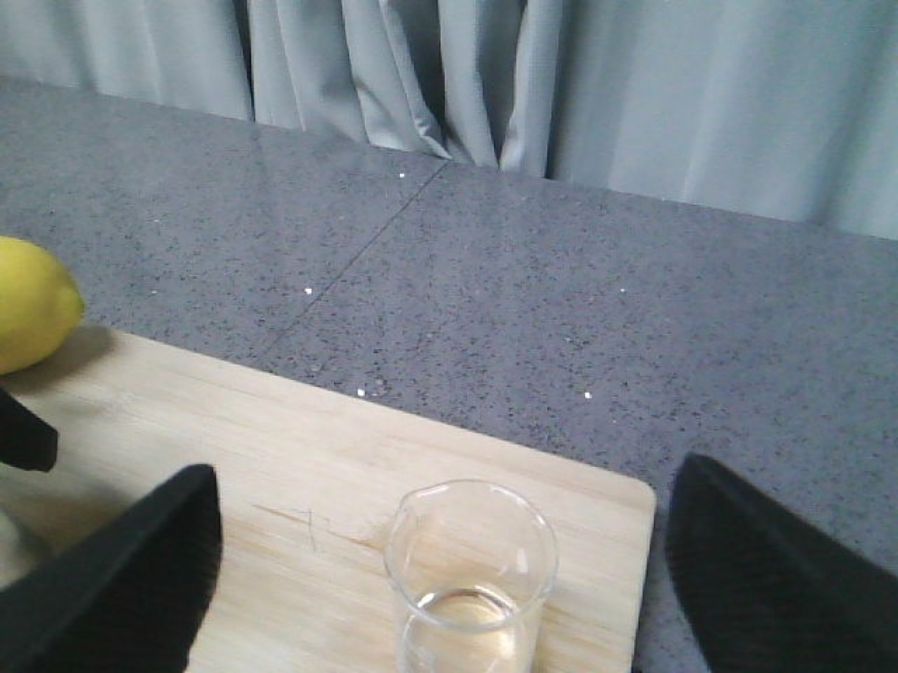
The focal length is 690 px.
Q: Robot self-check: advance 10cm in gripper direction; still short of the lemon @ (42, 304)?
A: yes
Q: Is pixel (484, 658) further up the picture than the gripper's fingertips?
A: No.
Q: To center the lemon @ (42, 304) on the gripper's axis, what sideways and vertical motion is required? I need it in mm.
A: To center the lemon @ (42, 304) on the tool axis, the gripper moves 183mm to the left and 32mm down.
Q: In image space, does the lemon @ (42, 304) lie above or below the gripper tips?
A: The lemon @ (42, 304) appears above the gripper tips in the picture.
